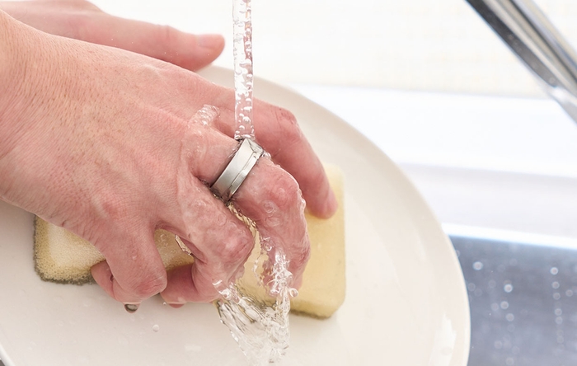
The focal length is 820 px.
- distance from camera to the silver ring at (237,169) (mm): 263
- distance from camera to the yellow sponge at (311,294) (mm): 291
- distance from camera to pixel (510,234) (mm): 398
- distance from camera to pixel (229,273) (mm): 269
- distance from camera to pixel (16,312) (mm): 260
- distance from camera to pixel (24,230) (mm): 278
